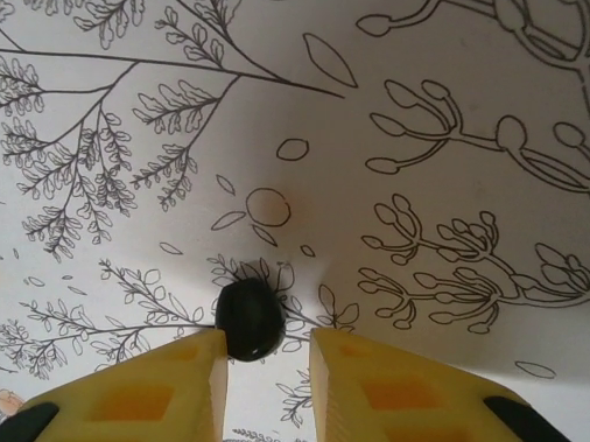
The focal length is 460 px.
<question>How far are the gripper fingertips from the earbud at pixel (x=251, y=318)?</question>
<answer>I'd put it at 7 millimetres.</answer>
